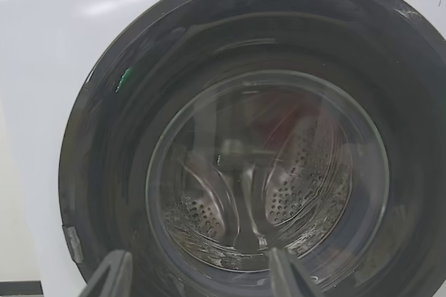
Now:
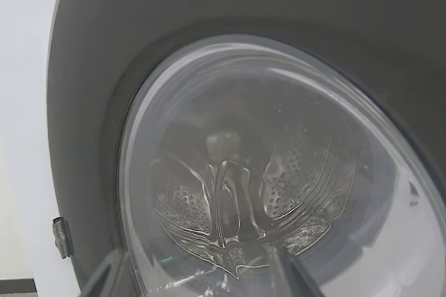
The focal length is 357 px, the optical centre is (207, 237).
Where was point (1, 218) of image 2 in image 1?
[9, 221]
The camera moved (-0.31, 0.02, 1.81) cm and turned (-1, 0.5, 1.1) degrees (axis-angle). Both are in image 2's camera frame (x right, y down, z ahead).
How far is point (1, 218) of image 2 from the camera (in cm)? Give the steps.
Match in image 1: (9, 221)
Lens distortion: small
Without the rotation = (9, 221) rotated by (1, -0.5, -1.1) degrees = (4, 219)
Parallax in x = 4 - 1 = 3 px, too small to triangulate
Depth by eye: about 107.0 cm
